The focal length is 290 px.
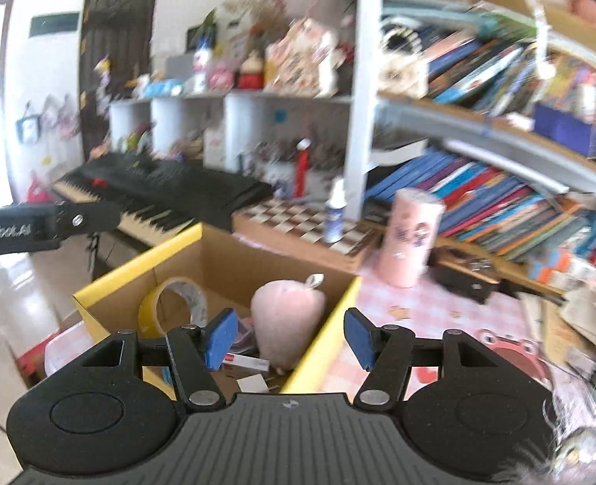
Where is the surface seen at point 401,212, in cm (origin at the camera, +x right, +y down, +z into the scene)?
(16.7, -4.9, 44.4)

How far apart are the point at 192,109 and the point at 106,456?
48.37 inches

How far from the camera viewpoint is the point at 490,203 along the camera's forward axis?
520 millimetres

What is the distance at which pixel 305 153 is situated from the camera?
0.633 metres

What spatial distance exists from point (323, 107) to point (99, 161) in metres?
0.929

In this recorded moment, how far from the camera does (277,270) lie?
0.354 metres

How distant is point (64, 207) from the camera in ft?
0.595

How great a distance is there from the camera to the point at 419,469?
0.034 meters

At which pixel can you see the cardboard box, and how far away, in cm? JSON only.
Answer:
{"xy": [237, 266], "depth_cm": 38.4}

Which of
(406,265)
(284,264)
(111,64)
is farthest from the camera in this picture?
(111,64)

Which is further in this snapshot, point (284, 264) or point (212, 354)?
point (284, 264)

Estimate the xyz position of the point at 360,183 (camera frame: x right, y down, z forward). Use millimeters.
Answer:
(128, -121, 578)

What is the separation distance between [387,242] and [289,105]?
630mm

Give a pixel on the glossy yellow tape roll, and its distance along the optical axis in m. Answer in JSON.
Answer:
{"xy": [172, 307], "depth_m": 0.375}

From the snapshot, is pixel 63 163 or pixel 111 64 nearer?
pixel 111 64

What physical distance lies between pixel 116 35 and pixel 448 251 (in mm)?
2022

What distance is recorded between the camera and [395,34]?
440 millimetres

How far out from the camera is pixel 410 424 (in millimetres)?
46

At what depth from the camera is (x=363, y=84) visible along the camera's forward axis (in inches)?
19.05
